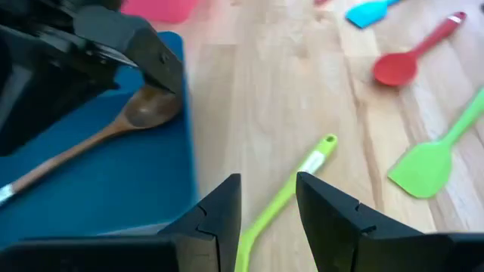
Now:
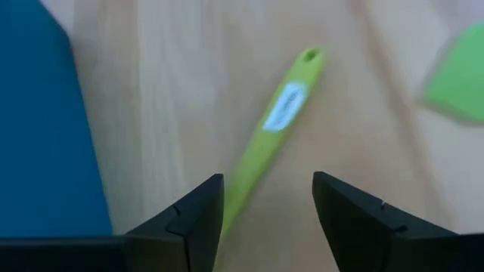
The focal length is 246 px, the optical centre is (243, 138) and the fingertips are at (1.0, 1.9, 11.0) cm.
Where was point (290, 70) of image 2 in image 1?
[317, 144]
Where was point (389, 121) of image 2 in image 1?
[368, 185]
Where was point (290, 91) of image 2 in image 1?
[315, 156]
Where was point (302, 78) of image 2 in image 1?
[323, 151]
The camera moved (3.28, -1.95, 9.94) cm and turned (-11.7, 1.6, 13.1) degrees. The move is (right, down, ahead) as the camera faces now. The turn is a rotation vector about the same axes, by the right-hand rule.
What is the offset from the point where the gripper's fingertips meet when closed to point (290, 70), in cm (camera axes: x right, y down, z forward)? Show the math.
Same point in image 1: (317, 144)
Lens distortion: small
Corrected for the turn = (317, 144) rotated by (11.7, -1.6, -13.1) degrees = (305, 77)
Parallax in x = 305 - 290 = 15 px
Pixels from centre = 305 - 243 = 62 px
Depth = (focal length × move right - pixels from centre × move ahead) / parallax = (246 × 3.28 - 62 × 9.94) / 15 = (806.88 - 616.28) / 15 = 190.6 / 15 = 12.7 cm
Right of the camera = (x - centre x) × depth / focal length = (290 - 243) × 12.7 / 246 = 2.4 cm
Down from the camera = (y - centre y) × depth / focal length = (70 - 138) × 12.7 / 246 = -3.5 cm
Offset = (right, down, depth) - fingertips = (2.4, -3.5, 12.7) - (1.0, 1.9, 11.0) = (1.4, -5.4, 1.7) cm
Would closing now pinch that exact spot? no
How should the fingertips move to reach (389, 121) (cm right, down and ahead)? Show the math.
Same point in image 1: (368, 185)
Lens distortion: small
Corrected for the turn = (368, 185) rotated by (11.7, -1.6, -13.1) degrees = (360, 106)
Parallax in x = 360 - 389 = -29 px
Pixels from centre = 360 - 243 = 117 px
Depth = (focal length × move right - pixels from centre × move ahead) / parallax = (246 × 3.28 - 117 × 9.94) / (-29) = (806.88 - 1162.98) / (-29) = -356.1 / (-29) = 12.3 cm
Right of the camera = (x - centre x) × depth / focal length = (389 - 243) × 12.3 / 246 = 7.3 cm
Down from the camera = (y - centre y) × depth / focal length = (121 - 138) × 12.3 / 246 = -0.9 cm
Offset = (right, down, depth) - fingertips = (7.3, -0.9, 12.3) - (1.0, 1.9, 11.0) = (6.3, -2.8, 1.3) cm
Would closing now pinch that exact spot? no
